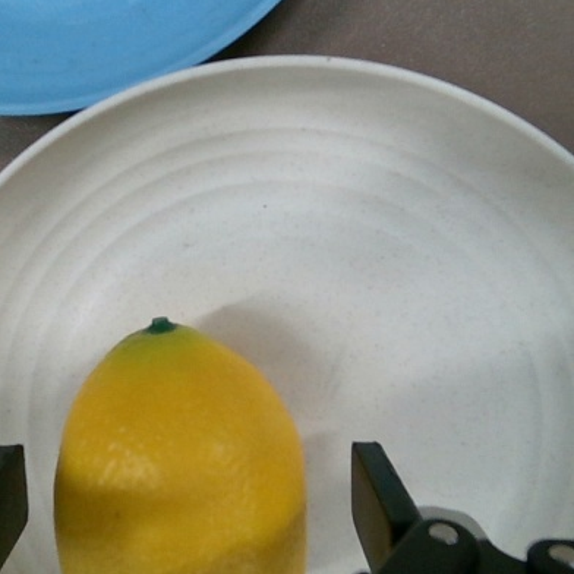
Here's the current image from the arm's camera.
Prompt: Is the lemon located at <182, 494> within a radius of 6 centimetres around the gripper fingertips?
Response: yes

